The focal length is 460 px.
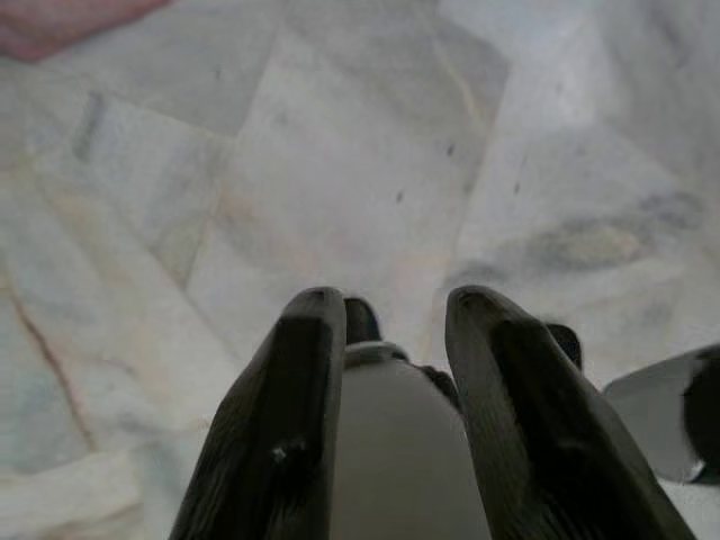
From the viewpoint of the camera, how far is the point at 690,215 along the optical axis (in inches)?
25.38

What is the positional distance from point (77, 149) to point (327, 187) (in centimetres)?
35.6

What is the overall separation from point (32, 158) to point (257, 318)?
389 mm

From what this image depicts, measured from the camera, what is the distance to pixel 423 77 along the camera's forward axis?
2.098ft

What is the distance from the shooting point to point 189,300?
62.3 centimetres

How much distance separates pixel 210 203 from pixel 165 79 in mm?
189

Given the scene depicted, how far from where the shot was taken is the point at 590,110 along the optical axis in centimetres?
64.7

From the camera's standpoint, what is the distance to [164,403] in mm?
621

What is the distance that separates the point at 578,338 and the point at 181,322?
1.788 feet

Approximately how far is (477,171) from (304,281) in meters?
0.284

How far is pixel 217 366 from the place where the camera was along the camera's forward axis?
0.620 metres

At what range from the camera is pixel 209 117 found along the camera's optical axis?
2.079 feet

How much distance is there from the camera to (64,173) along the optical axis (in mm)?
633

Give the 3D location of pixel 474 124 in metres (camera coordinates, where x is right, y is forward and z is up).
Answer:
(0.156, 0.637, 0.203)

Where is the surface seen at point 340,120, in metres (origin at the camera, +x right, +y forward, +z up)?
(-0.031, 0.632, 0.206)

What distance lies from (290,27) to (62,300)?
49.6 centimetres

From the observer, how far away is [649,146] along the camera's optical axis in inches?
25.49

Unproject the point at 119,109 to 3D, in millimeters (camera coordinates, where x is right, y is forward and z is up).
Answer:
(-341, 637, 224)
